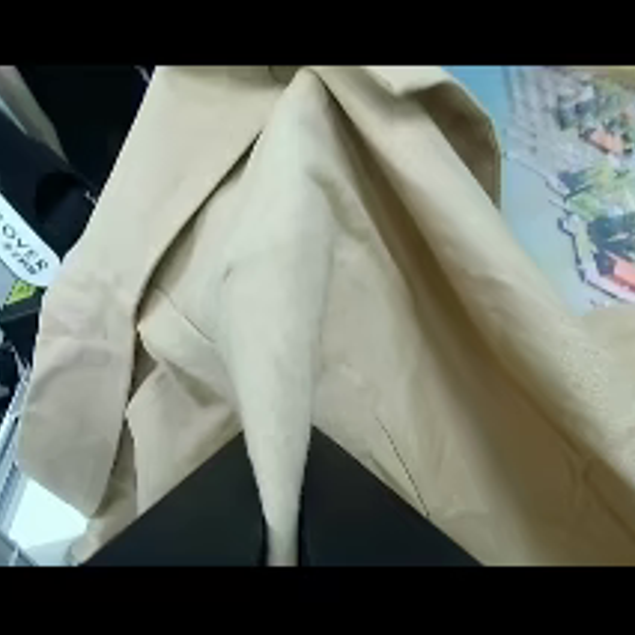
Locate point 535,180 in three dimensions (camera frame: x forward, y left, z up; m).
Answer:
(0.654, -0.201, 0.126)

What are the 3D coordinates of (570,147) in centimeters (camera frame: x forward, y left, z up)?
(67.4, -23.9, 16.0)

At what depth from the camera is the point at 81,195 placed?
2.131ft

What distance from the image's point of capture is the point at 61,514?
1.747 ft

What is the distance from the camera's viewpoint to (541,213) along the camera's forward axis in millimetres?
610

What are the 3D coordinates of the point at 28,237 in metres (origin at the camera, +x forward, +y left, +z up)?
(0.602, 0.258, 0.072)

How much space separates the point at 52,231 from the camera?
0.62 m

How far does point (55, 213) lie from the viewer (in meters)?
0.63

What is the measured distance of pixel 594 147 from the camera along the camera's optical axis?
66.0 centimetres

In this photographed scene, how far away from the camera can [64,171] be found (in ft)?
2.06

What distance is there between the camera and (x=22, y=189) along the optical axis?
597 millimetres

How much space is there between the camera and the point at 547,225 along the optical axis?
0.59 meters
